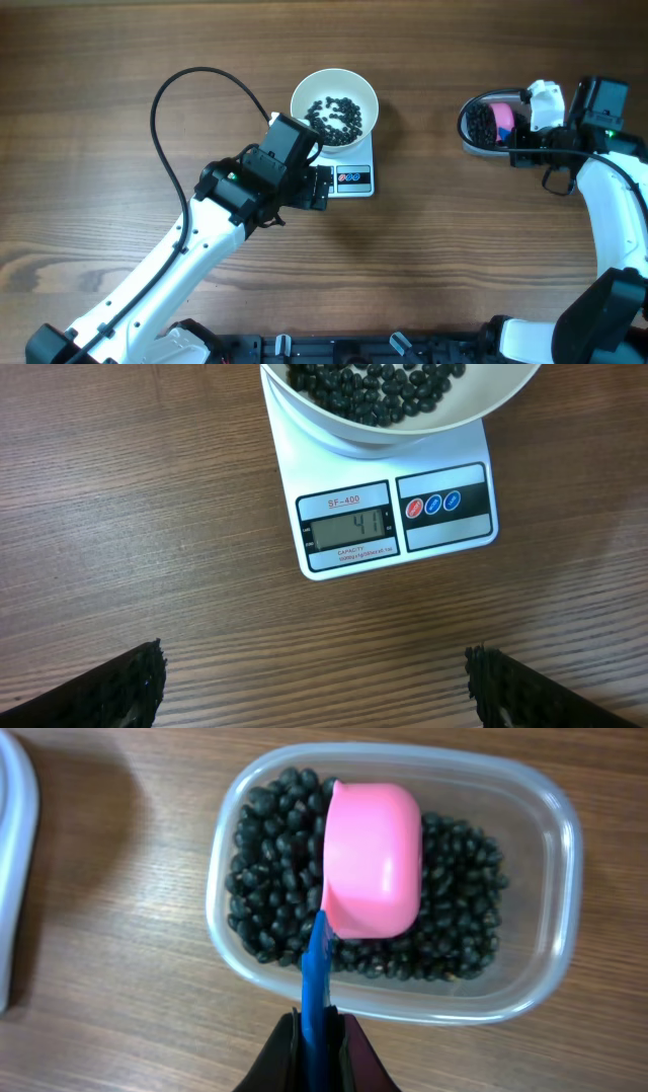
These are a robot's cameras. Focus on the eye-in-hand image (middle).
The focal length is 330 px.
Depth-wise, along the approach, the small white digital scale located at [445, 537] lies in front of the fingers by fifteen centimetres.
The lateral and vertical move bringing the gripper in line with the small round black beans located at [375, 385] is three centimetres right and seven centimetres up.
Laterally, the small white digital scale located at [445, 537] lies away from the gripper tips by nine centimetres right.
Measured along the approach axis, the fingertips are short of the small round black beans located at [375, 385] by sixteen centimetres.
